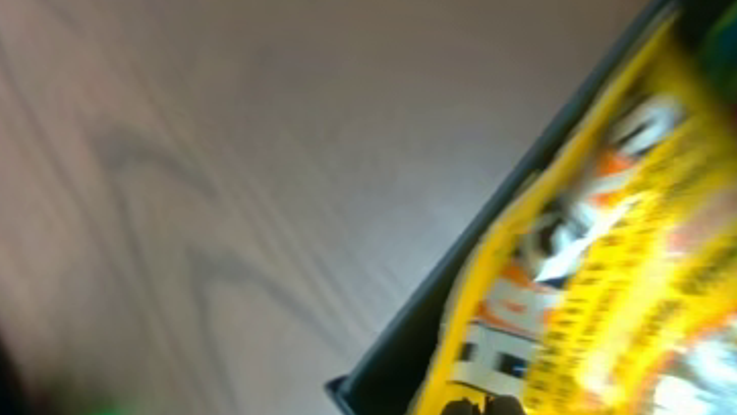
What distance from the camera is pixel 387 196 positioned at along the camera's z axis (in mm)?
268

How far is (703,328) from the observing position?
0.137 meters

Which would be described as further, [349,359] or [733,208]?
[349,359]

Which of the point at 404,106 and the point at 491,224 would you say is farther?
the point at 404,106

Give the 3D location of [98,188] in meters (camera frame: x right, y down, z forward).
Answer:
(-0.144, -0.011, 0.385)

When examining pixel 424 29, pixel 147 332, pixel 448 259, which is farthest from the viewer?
pixel 147 332

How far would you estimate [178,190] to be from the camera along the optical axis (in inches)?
13.55

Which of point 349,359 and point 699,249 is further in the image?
point 349,359

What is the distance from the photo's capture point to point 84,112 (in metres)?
0.392

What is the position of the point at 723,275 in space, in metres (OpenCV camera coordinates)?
(0.077, 0.015, 0.134)

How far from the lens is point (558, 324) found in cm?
15.6

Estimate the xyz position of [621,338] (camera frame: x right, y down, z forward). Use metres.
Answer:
(0.059, 0.031, 0.148)

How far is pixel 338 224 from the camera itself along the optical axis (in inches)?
11.14

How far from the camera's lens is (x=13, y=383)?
1.439ft

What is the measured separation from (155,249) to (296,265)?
9.5 centimetres

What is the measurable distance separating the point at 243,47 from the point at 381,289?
0.435 feet

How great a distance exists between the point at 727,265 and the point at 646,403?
38 millimetres

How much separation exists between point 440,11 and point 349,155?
70mm

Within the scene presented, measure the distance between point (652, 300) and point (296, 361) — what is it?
7.41 inches

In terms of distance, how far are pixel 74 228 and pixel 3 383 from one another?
0.394ft

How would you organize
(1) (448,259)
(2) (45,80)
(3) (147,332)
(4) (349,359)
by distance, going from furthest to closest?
(2) (45,80) > (3) (147,332) > (4) (349,359) > (1) (448,259)

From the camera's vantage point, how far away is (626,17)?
20.9 cm

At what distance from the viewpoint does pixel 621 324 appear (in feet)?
0.483
